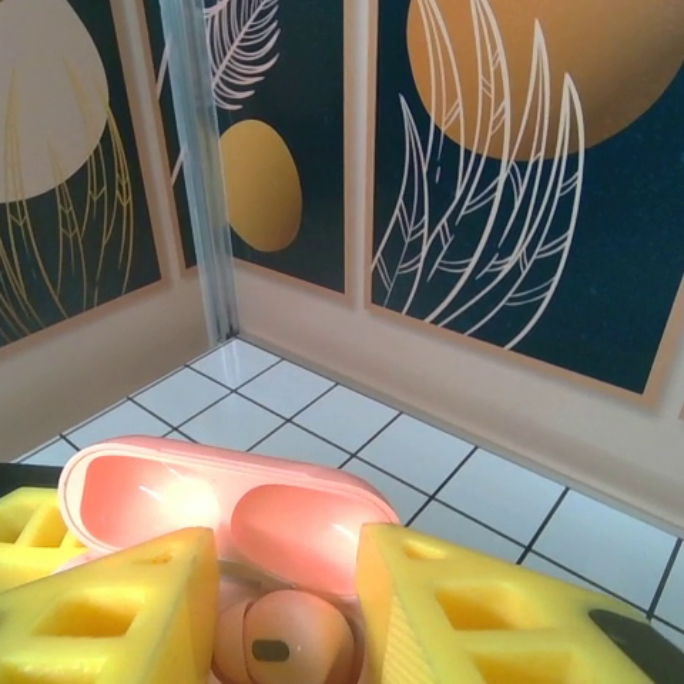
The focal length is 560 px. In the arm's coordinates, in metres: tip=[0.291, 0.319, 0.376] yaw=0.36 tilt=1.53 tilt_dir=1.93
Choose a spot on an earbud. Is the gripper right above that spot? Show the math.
Earbud: pixel (287, 637)
Going straight down, the gripper lands at: (288, 560)
Error right in the picture ≈ 0.000 m
Error up in the picture ≈ -0.013 m
Picture right, in the arm's axes = (cos(yaw), sin(yaw)) = (cos(0.36), sin(0.36)) = (0.936, 0.352)
Picture up, in the arm's axes = (-sin(yaw), cos(yaw)) = (-0.352, 0.936)
Move = error right × picture right + error up × picture up = 0.000 × (0.936, 0.352) + (-0.013) × (-0.352, 0.936) = (0.005, -0.012) m
Goal = tip + move = (0.291, 0.319) + (0.005, -0.012) = (0.296, 0.307) m
Length of the move = √(0.005² + (-0.012)²) = 0.013 m
Lined up (within 0.02 m)? 0.013 < 0.02, so yes
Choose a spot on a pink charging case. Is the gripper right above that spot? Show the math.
Pink charging case: pixel (287, 519)
Going straight down, the gripper lands at: (288, 560)
Error right in the picture ≈ 0.000 m
Error up in the picture ≈ 0.005 m
Picture right, in the arm's axes = (cos(yaw), sin(yaw)) = (cos(0.36), sin(0.36)) = (0.936, 0.352)
Picture up, in the arm's axes = (-sin(yaw), cos(yaw)) = (-0.352, 0.936)
Move = error right × picture right + error up × picture up = 0.000 × (0.936, 0.352) + 0.005 × (-0.352, 0.936) = (-0.002, 0.005) m
Goal = tip + move = (0.291, 0.319) + (-0.002, 0.005) = (0.289, 0.324) m
Length of the move = √((-0.002)² + 0.005²) = 0.005 m
Lined up (within 0.02 m)? 0.005 < 0.02, so yes
